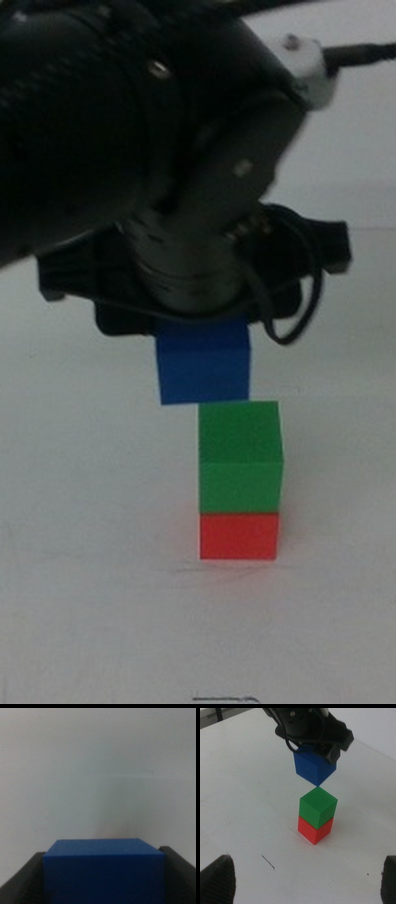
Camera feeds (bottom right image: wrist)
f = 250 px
Q: What is the depth gap between the gripper fingertips and the blue cube at (313, 765), along the approach direction only in centimeters? Format: JSON
A: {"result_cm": 27.8}
Q: Check whether the blue cube at (313, 765) lies right of the TCP. Format: JSON
A: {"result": true}
